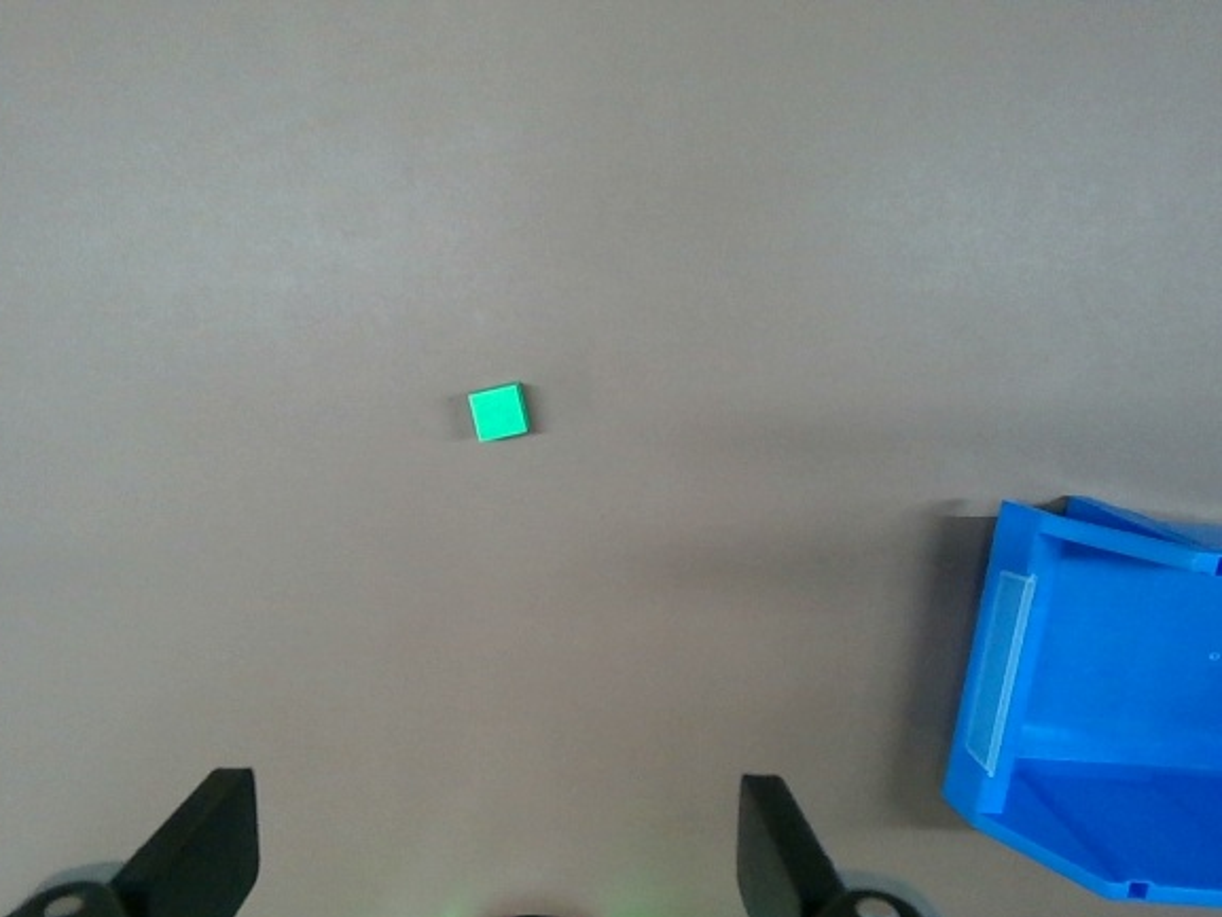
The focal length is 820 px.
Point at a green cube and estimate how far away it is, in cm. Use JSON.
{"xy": [498, 414], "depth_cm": 59.5}
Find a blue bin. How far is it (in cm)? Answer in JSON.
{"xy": [1087, 735], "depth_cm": 66.7}
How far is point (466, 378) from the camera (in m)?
0.623
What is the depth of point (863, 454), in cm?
62.3
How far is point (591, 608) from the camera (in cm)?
66.2
